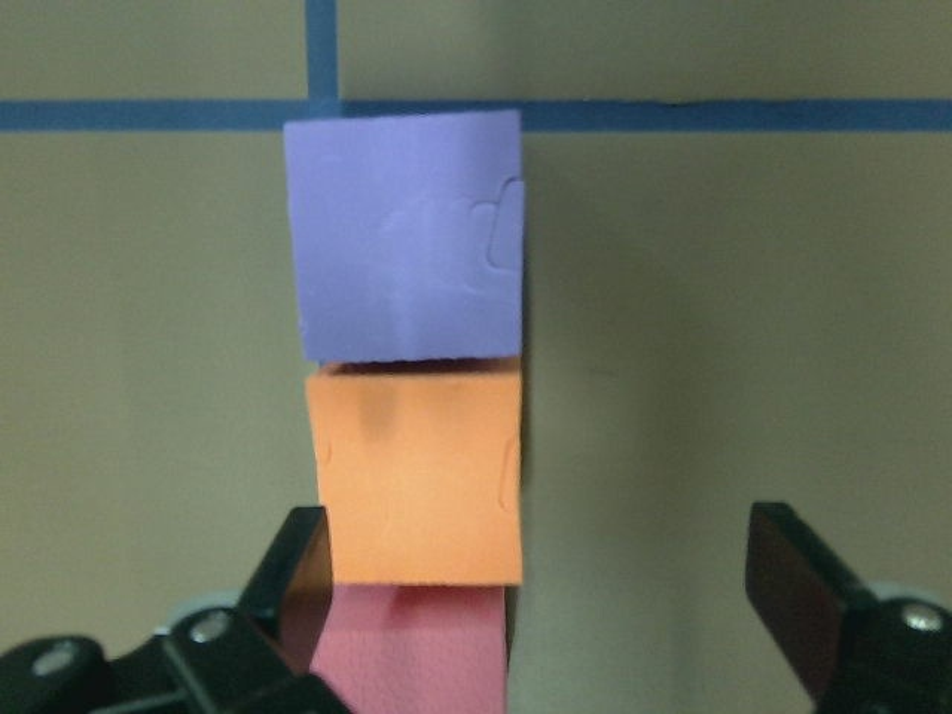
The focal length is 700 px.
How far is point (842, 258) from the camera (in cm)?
21.9
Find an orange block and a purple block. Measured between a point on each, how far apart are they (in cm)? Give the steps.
Orange block: pixel (414, 438), depth ~ 17.3 cm
Purple block: pixel (405, 204), depth ~ 15.7 cm
Gap in the image plane ~ 5.5 cm
Depth gap = 17.3 - 15.7 = 1.6 cm
Total distance = sqrt(gap in the image plane**2 + depth gap**2) = sqrt(5.5**2 + 1.6**2) = 5.7 cm
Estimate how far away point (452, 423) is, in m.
0.172
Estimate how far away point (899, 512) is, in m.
0.237
